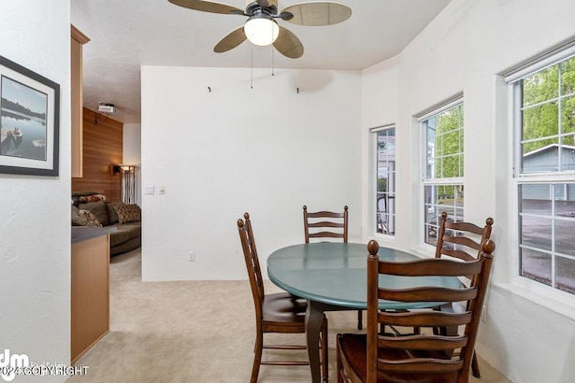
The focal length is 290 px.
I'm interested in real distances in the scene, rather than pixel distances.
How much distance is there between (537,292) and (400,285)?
96 centimetres

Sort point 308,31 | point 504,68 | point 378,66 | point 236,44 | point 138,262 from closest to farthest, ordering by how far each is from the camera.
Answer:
point 504,68
point 236,44
point 308,31
point 378,66
point 138,262

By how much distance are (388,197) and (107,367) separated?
10.4 ft

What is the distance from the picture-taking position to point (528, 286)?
69.4 inches

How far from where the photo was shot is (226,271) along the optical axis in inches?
143

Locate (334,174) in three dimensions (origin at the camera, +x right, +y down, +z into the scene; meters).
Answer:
(0.61, -0.23, 3.72)

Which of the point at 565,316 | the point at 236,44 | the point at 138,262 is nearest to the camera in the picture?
the point at 565,316

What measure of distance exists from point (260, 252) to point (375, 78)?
264 centimetres

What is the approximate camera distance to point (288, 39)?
2.05m

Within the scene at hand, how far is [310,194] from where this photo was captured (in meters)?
3.70

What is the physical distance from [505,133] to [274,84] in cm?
257

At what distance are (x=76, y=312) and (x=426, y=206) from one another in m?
3.14

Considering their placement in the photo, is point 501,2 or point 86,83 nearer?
point 501,2

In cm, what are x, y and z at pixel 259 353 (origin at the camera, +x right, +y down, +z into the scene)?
(-16, 92, 162)

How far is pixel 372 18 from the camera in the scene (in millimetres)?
2544

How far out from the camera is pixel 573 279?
1.58 m

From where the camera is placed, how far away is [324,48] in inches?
121

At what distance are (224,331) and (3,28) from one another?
2319mm

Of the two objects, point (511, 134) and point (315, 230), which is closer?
point (511, 134)

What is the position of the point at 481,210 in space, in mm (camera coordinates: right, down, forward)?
(1379, 135, 2040)

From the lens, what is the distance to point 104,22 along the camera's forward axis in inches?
100.0

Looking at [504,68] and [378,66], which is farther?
[378,66]

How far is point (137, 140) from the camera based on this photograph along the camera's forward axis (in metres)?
6.36
